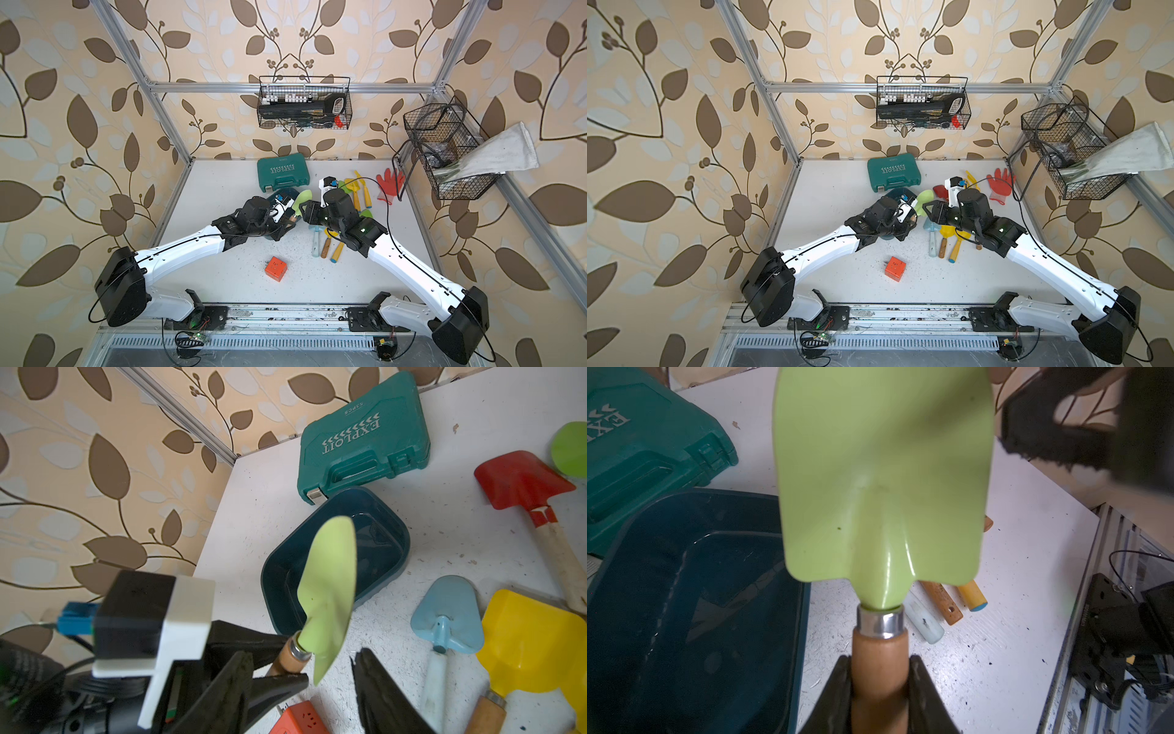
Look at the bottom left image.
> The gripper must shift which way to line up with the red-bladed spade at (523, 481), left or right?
Right.
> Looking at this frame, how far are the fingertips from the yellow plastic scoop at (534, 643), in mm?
265 mm.
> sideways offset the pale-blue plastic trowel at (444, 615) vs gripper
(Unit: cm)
Right: 17.5 cm.
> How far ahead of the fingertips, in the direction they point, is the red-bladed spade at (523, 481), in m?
0.191 m.
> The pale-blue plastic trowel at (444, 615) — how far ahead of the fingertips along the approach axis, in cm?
12.6 cm.
